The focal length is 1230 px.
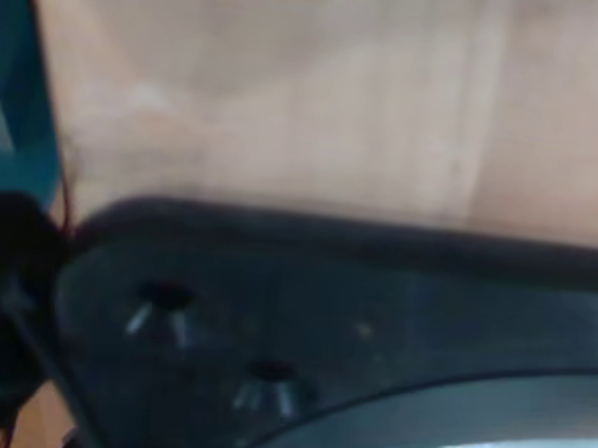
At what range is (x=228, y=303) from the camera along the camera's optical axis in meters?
0.130

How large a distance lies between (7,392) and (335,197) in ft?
0.148

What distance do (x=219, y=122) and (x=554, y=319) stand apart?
0.040 m

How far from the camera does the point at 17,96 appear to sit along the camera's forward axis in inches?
38.23

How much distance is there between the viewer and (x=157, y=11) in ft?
0.358

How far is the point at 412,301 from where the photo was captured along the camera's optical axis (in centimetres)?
12.7

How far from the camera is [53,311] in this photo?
0.138 meters

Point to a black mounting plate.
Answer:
(477, 333)

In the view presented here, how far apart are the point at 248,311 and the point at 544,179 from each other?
34 mm

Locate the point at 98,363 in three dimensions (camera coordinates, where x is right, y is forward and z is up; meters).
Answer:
(-0.023, 0.141, -0.016)

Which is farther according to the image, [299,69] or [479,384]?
[479,384]

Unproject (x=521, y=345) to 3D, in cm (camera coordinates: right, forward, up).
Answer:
(2.3, 13.0, -1.3)

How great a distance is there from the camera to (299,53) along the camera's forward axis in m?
0.111

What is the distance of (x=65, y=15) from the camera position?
0.111 m

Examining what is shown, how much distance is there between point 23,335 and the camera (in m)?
0.137

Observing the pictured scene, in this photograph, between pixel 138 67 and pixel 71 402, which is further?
pixel 71 402
